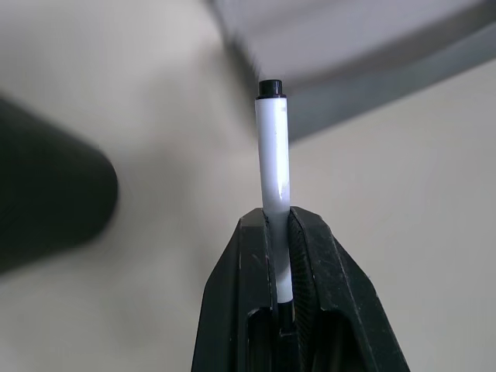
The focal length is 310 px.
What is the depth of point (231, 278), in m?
0.07
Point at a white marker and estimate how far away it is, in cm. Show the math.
Position in the image: (271, 104)
Opposite edges: (269, 80), (280, 303)
Apparent size = √((280 - 269)² + (303 - 80)²) = 223 px
Actual size ≈ 6.6 cm
Depth = focal length · actual size / apparent size = 310 · 6.6 / 223 = 9.2 cm
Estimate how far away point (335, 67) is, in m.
0.17
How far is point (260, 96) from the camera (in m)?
0.09
